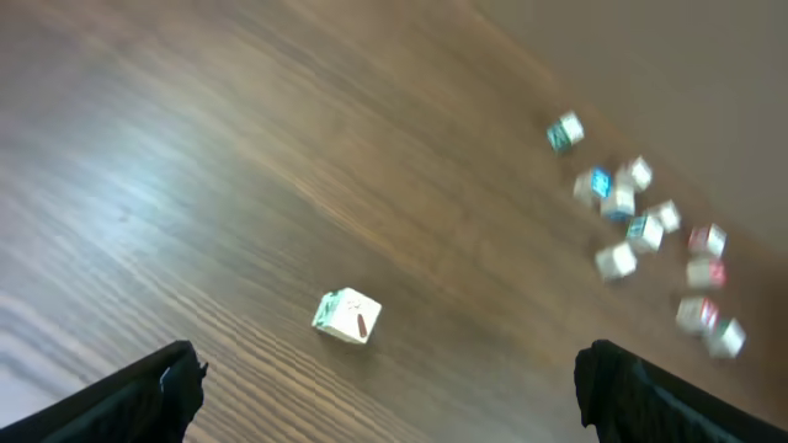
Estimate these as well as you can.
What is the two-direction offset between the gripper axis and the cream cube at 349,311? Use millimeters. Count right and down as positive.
[-32, 109]
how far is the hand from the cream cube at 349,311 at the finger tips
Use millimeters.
192
